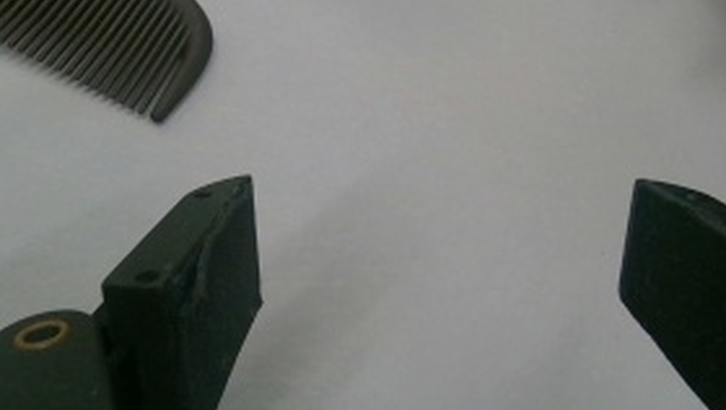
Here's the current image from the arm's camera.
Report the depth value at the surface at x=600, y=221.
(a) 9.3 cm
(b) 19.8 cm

b

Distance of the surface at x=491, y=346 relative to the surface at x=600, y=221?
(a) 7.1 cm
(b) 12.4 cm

a

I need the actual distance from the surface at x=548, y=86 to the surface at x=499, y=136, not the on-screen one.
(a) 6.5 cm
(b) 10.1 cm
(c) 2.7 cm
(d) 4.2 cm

d

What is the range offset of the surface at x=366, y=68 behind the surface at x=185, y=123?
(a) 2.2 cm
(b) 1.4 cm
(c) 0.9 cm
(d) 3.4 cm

d

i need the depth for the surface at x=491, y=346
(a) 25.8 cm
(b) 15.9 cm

b

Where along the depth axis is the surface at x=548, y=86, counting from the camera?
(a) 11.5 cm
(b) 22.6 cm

b

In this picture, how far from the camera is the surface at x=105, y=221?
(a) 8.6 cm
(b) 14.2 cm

b

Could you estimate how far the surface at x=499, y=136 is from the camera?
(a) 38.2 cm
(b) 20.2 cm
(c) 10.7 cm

b

